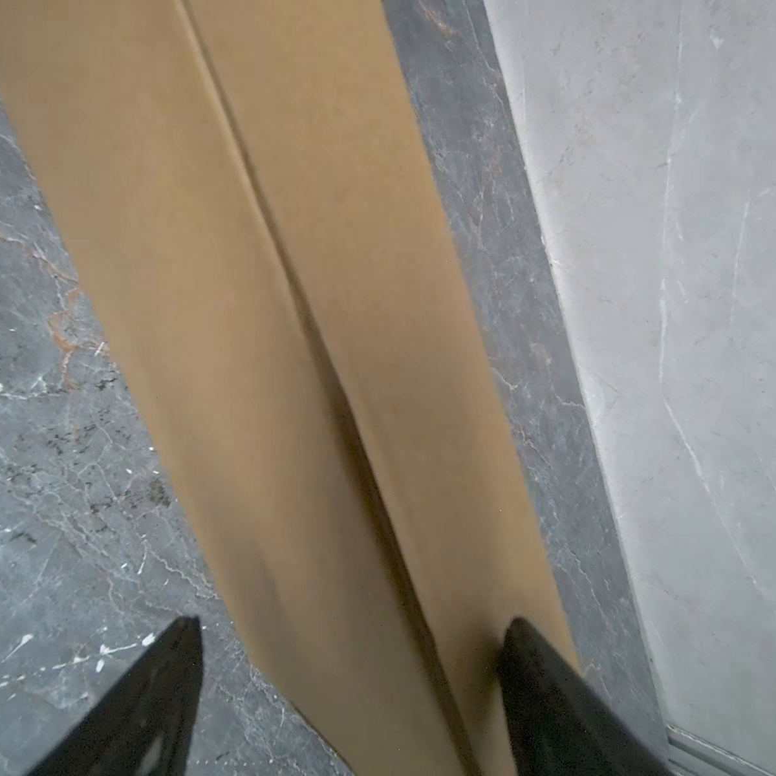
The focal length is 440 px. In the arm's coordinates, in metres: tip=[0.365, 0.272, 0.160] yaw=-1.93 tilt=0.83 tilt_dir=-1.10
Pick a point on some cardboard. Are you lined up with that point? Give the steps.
Cardboard: at (221, 141)
Going straight down, the gripper lands at: (358, 637)
Error right in the picture ≈ -0.037 m
Error up in the picture ≈ 0.085 m
Picture right, in the arm's axes = (cos(yaw), sin(yaw)) = (cos(-1.93), sin(-1.93)) = (-0.352, -0.936)
Picture up, in the arm's axes = (-sin(yaw), cos(yaw)) = (0.936, -0.352)
Move = error right × picture right + error up × picture up = -0.037 × (-0.352, -0.936) + 0.085 × (0.936, -0.352) = (0.093, 0.005) m
Target = tip + move = (0.365, 0.272) + (0.093, 0.005) = (0.458, 0.277) m
Distance to move = √(0.093² + 0.005²) = 0.093 m
Lined up (within 0.02 m)? 0.093 ≥ 0.02, so no
